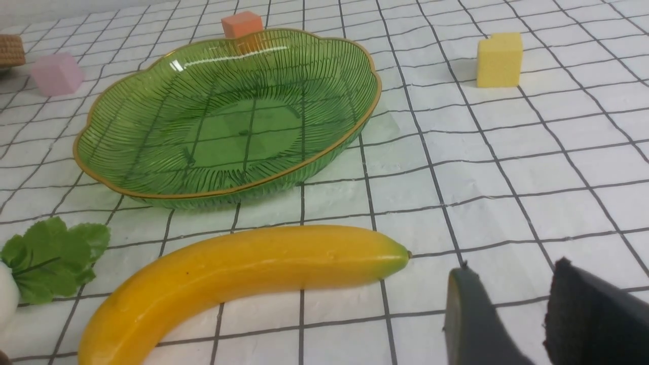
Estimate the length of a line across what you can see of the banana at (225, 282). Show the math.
True size ≈ 16.0 cm
Endpoints: (83, 333), (373, 231)
Apparent size = √((373 − 83)² + (333 − 231)²) = 307 px
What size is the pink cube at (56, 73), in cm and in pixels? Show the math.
True size ≈ 4.5 cm
Endpoints: (53, 54), (60, 95)
Apparent size = √((60 − 53)² + (95 − 54)²) = 42 px
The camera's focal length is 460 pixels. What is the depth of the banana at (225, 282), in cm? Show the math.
Depth = focal length × true size ÷ apparent size = 460 × 16.0 ÷ 307 = 24.0 cm
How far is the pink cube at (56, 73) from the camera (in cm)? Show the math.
Depth = focal length × true size ÷ apparent size = 460 × 4.5 ÷ 42 = 49.3 cm
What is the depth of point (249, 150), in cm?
38.7
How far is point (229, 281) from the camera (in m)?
0.25
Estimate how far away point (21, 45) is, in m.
0.54
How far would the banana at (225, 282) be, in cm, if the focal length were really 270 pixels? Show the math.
Depth = focal length × true size ÷ apparent size = 270 × 16.0 ÷ 307 = 14.1 cm
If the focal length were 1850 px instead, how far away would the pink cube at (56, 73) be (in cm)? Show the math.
Depth = focal length × true size ÷ apparent size = 1850 × 4.5 ÷ 42 = 198.2 cm
